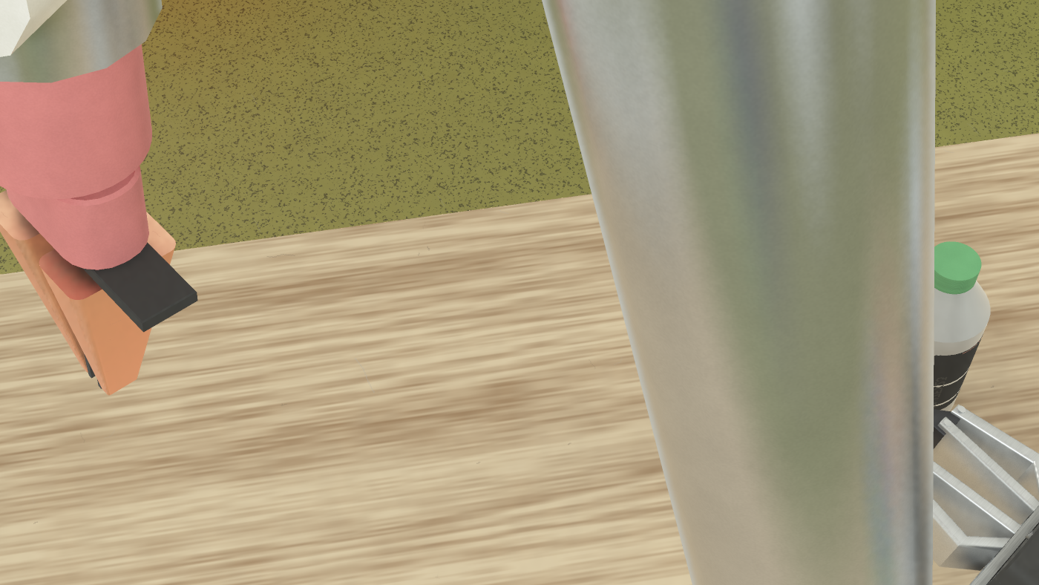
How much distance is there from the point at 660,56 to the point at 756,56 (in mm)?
17

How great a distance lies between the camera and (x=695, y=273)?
268 mm

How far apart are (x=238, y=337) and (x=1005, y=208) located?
57.2cm

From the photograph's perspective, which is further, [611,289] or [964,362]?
[611,289]

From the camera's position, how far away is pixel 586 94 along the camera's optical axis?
9.82 inches

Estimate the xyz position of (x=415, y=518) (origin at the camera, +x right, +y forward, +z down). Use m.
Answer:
(-0.067, 0.821, 0.144)

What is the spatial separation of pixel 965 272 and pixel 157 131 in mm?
1525

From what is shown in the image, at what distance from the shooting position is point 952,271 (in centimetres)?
75.6

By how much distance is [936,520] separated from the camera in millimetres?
635

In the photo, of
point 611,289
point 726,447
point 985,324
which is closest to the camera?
point 726,447

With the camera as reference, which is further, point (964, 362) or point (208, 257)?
point (208, 257)

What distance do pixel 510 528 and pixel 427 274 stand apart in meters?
0.217

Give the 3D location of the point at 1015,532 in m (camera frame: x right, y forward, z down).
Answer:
(0.250, 0.649, 0.121)

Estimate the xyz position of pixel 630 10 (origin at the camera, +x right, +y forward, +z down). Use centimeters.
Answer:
(1.9, 22.2, -4.9)

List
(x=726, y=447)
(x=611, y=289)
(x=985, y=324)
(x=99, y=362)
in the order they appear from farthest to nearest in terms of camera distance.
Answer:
(x=611, y=289) > (x=985, y=324) > (x=99, y=362) > (x=726, y=447)

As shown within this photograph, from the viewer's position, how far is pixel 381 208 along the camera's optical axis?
189.6 centimetres

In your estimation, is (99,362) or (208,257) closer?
(99,362)

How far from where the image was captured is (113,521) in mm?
828

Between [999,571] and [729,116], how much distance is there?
471 millimetres

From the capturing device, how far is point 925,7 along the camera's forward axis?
240 millimetres

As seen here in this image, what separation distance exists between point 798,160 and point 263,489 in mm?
654

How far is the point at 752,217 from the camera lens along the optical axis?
0.250 meters

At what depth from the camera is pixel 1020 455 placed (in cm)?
67.7
